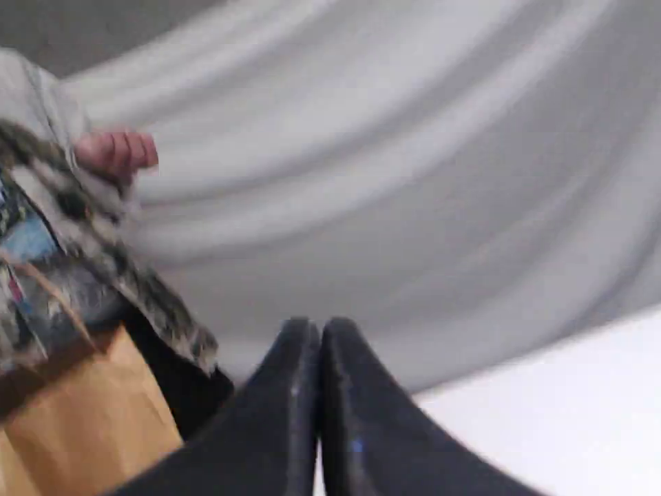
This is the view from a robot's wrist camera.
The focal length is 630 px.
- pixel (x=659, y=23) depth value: 105 centimeters.
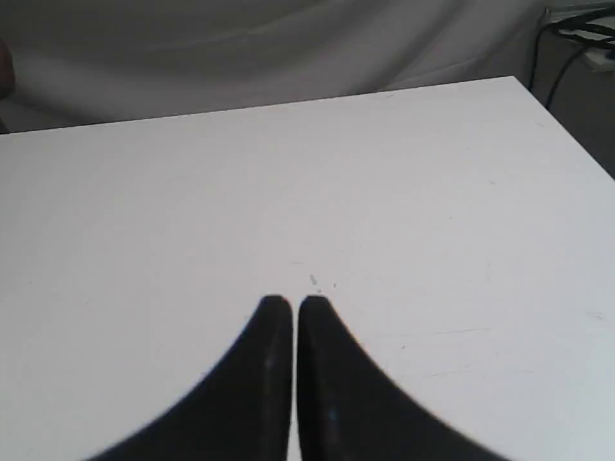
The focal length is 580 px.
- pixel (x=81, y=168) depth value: 61 centimeters.
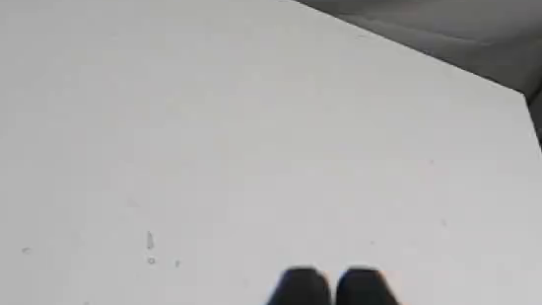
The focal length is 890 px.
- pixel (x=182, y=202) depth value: 46 centimeters.
